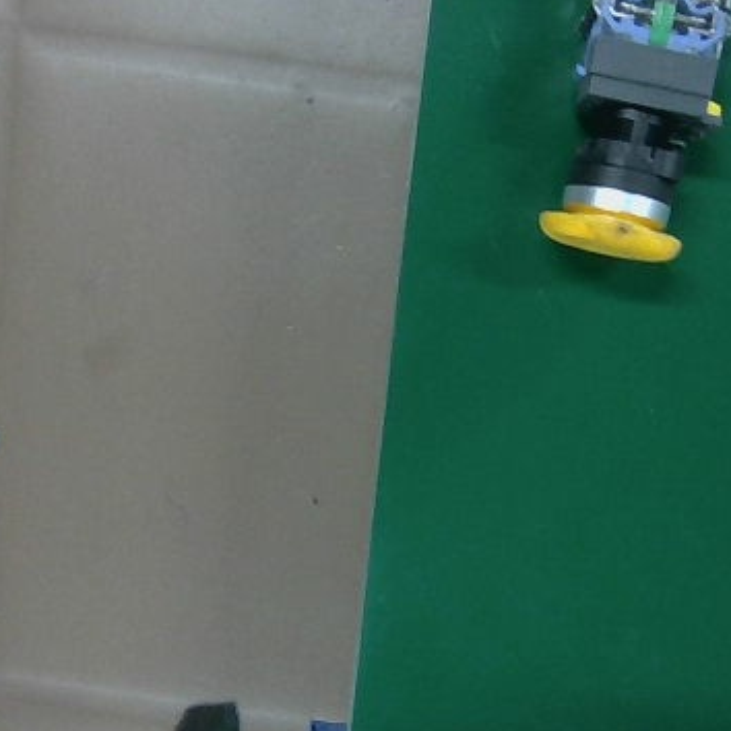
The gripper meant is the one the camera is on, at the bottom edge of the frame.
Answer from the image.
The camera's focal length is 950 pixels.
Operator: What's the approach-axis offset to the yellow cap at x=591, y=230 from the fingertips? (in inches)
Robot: 4.2 inches
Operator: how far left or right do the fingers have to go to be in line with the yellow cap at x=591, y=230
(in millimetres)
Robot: right by 24 millimetres
